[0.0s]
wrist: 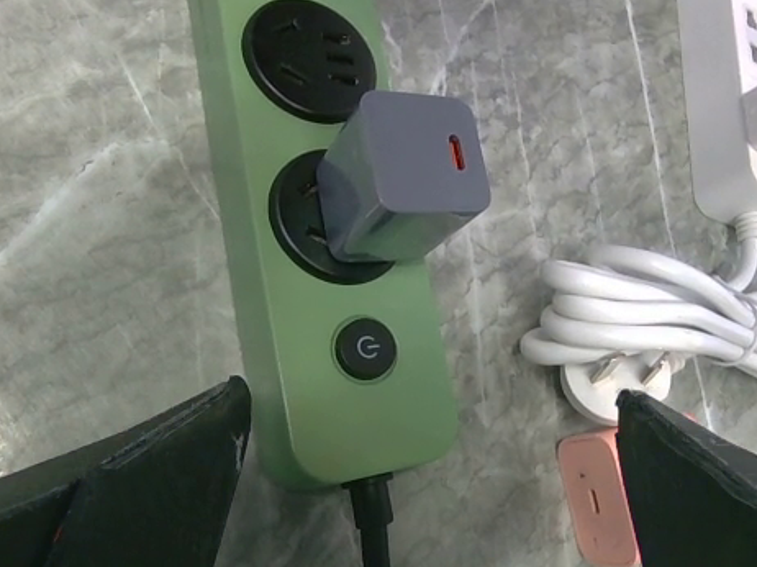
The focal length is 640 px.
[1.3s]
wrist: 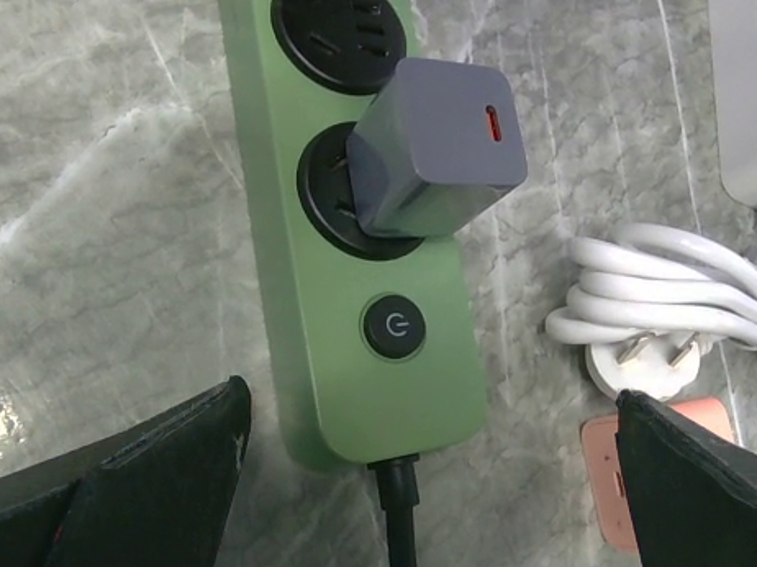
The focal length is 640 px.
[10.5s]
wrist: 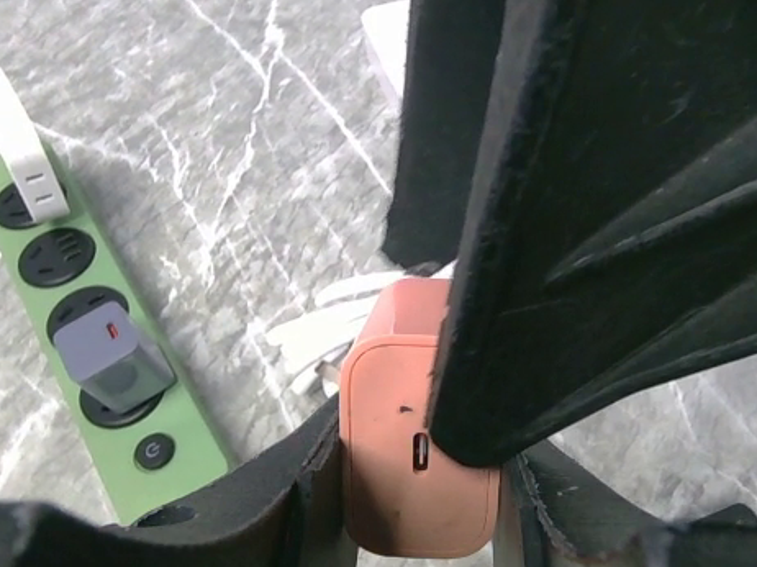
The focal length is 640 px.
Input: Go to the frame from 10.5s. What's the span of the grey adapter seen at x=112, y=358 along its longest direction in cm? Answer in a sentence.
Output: The maximum extent of the grey adapter seen at x=112, y=358 is roughly 4.3 cm.
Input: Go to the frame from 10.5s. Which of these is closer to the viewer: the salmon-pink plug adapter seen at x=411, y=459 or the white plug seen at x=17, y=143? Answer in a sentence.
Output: Between the salmon-pink plug adapter seen at x=411, y=459 and the white plug seen at x=17, y=143, the one more in the foreground is the salmon-pink plug adapter.
